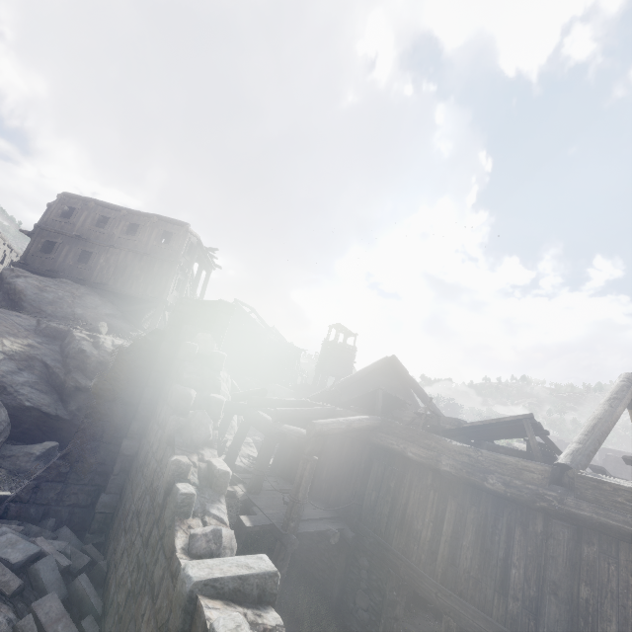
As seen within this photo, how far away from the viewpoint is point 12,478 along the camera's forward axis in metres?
9.05

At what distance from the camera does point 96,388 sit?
6.73 m

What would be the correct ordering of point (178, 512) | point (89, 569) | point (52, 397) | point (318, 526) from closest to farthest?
point (178, 512) < point (89, 569) < point (318, 526) < point (52, 397)

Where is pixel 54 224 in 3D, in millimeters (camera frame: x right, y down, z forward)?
(-17526, -6129, 21203)

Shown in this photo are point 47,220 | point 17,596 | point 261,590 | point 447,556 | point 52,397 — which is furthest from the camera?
point 47,220

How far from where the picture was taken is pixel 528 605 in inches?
217

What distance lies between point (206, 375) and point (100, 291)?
18.8 meters

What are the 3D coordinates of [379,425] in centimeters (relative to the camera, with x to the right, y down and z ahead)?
(193, 331, 959)

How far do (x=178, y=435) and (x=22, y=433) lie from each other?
35.7 ft

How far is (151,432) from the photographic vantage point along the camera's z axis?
6176mm

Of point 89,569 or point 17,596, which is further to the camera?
point 89,569

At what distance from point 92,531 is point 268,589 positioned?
5455mm

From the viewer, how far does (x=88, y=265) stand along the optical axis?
20.6 metres

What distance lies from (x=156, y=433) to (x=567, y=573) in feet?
24.4

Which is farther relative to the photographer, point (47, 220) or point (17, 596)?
point (47, 220)

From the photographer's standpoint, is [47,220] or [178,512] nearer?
[178,512]

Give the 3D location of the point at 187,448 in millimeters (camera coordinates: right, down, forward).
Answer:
(-1942, 2001, 4762)

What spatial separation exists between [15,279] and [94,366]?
31.2 ft

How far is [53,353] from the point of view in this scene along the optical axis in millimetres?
13227

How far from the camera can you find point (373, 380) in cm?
1606

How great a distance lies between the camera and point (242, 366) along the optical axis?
3512 centimetres

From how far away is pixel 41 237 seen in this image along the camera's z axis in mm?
20766

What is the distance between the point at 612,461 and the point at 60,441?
4371cm
